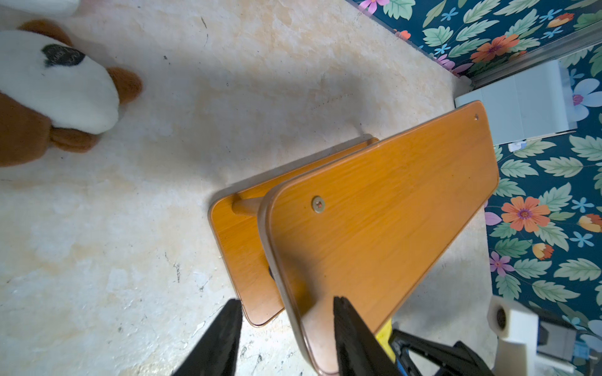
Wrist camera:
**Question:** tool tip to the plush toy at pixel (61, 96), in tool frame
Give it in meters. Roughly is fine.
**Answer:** Left by 0.16 m; up by 0.08 m; forward by 0.09 m

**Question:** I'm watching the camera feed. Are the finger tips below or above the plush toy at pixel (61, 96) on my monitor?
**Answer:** Below

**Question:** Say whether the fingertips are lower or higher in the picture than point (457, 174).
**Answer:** Lower

